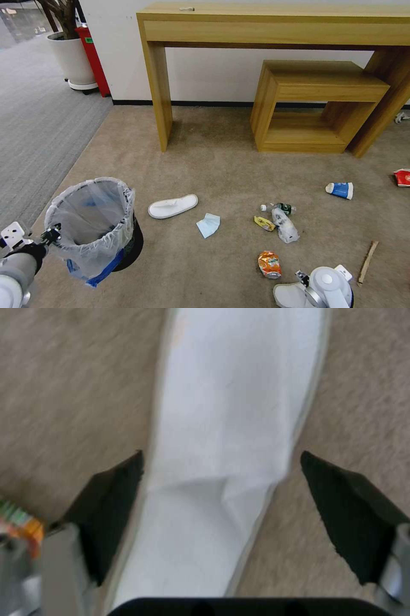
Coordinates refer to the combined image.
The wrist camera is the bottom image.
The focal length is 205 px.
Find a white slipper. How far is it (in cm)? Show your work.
Pixel: (230, 436)
Opposite edges: (151, 443), (287, 471)
Span in the image = √((287 - 151)² + (471 - 443)²) = 139 px
Real span ≈ 10.6 cm
Distance from the camera = focal length · real span / span in the image = 205 · 10.6 / 139 = 15.6 cm
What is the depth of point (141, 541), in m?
0.154
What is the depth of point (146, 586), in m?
0.157
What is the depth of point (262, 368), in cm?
15.1
